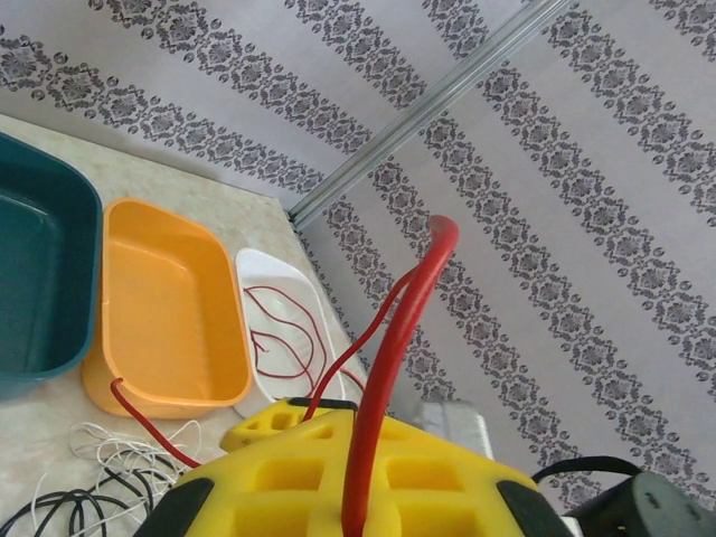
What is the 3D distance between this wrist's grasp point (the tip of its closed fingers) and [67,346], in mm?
368

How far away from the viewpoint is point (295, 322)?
2.274ft

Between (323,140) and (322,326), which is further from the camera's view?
(323,140)

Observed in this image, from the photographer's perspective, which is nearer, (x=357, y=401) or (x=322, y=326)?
(x=322, y=326)

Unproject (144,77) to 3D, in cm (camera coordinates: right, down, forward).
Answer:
(-26.0, -24.6, 55.1)

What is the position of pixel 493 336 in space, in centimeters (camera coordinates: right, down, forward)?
(25.2, 11.3, 77.4)

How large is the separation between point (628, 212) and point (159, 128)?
0.717 m

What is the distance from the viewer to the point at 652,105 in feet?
2.194

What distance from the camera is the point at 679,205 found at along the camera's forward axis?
0.646 meters

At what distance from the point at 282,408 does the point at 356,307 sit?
0.688 meters

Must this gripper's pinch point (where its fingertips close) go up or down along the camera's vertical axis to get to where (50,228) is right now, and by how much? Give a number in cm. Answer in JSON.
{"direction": "up", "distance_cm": 8.0}

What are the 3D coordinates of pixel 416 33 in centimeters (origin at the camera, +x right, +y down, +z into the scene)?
(10.5, -38.0, 69.4)

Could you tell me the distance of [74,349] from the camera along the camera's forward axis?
1.172ft

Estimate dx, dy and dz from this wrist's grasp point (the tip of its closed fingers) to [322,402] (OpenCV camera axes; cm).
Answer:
(-1.6, 3.7, 14.6)

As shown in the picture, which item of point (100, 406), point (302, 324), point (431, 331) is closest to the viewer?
point (100, 406)

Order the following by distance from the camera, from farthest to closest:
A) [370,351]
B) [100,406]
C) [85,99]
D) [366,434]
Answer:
[370,351] > [85,99] > [100,406] > [366,434]

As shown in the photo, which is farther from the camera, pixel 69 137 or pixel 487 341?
pixel 487 341

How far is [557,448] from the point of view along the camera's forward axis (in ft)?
2.330

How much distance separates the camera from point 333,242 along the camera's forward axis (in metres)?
0.958

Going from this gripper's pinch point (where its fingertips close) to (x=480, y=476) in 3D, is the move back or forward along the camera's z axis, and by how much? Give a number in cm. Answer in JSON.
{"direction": "back", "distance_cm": 2.8}

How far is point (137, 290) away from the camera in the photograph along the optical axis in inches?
19.97

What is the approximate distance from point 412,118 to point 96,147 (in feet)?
1.798

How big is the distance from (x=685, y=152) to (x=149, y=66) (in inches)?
29.83

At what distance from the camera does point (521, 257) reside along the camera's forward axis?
75.6 cm

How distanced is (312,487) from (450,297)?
30.31 inches

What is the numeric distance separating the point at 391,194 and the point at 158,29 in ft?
1.666

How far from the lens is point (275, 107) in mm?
702
